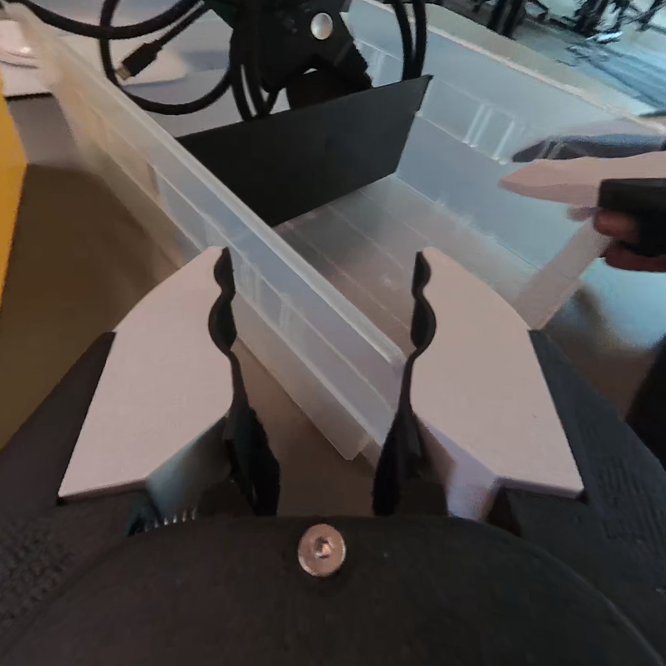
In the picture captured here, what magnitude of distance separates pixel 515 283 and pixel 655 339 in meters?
0.087

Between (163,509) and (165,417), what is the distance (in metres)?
0.014

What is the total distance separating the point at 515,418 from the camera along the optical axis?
7.3cm

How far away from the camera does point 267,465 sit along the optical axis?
0.563 ft

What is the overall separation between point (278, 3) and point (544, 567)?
0.232 metres

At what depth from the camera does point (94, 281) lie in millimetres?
208

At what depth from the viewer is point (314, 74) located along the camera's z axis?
21.1 centimetres

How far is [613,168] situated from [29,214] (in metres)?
0.322

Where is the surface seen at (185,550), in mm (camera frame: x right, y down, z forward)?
(-18, 26, 53)

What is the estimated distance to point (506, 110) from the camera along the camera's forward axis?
0.749ft

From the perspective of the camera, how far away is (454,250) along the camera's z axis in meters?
0.266

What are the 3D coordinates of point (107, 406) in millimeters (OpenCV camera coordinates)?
(-42, 12, 75)

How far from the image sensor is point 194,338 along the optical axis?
0.288 ft

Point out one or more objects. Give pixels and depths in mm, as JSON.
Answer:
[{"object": "black switch", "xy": [303, 12], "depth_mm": 181}, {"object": "black divider", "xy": [303, 144], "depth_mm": 200}]

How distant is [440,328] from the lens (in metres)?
0.091
